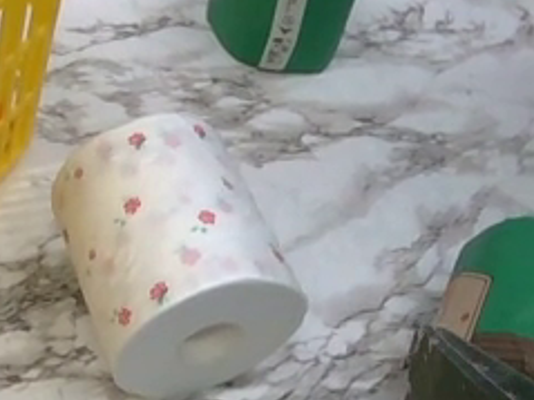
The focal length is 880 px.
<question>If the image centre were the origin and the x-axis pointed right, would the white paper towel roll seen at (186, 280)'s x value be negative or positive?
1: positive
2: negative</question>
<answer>2</answer>
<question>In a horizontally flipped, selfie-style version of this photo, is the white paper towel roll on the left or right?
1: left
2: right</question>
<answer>2</answer>
